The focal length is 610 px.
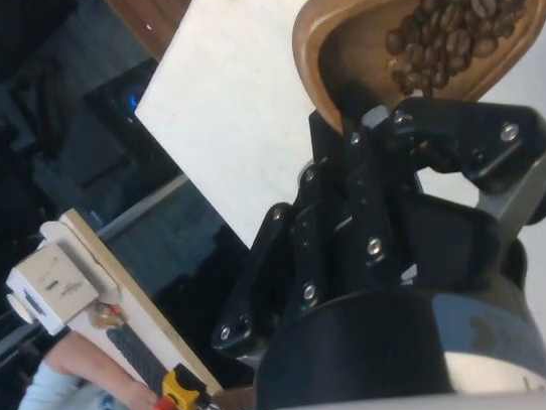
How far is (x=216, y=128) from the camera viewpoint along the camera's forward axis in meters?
0.653

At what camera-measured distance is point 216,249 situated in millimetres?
2342

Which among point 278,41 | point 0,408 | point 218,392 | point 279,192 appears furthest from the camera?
point 0,408

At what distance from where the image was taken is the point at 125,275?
1288mm

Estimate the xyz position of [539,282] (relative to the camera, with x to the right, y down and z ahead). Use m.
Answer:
(0.209, 0.061, 0.485)

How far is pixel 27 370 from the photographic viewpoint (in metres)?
4.019

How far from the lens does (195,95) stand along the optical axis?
25.31 inches

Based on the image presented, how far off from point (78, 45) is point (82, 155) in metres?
0.739

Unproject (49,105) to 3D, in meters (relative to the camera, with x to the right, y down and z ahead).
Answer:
(-0.939, -0.420, 2.591)

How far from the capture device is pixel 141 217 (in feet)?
5.411

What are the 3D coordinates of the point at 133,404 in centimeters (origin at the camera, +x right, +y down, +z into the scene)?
(-35.0, 50.1, 154.5)

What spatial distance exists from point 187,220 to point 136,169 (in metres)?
0.946

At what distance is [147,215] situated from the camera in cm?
166.8

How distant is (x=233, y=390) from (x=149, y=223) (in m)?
1.614

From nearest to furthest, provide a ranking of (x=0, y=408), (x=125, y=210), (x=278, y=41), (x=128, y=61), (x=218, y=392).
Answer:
(x=278, y=41)
(x=218, y=392)
(x=125, y=210)
(x=128, y=61)
(x=0, y=408)

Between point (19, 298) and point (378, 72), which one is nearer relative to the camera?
point (378, 72)

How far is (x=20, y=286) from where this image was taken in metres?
1.254

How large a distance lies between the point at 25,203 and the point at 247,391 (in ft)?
5.391

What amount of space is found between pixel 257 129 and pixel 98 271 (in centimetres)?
79.2

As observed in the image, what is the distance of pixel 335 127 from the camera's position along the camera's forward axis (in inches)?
9.21

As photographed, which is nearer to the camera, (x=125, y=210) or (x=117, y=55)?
(x=125, y=210)

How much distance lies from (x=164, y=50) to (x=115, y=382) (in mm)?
1146

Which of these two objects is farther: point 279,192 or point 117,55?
point 117,55
